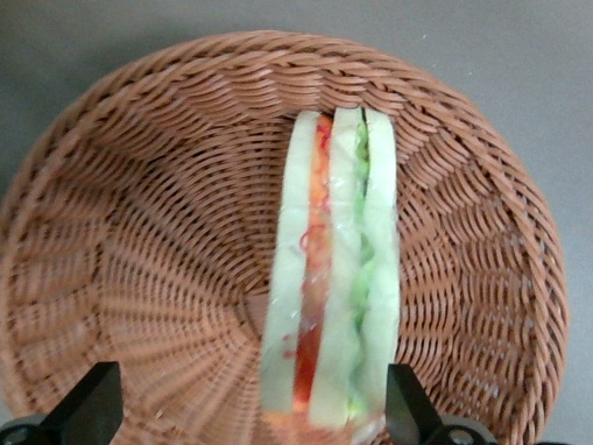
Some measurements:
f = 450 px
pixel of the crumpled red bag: Not visible.
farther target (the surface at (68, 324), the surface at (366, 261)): The surface at (68, 324).
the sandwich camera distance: 174 mm.
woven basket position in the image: (126, 242)
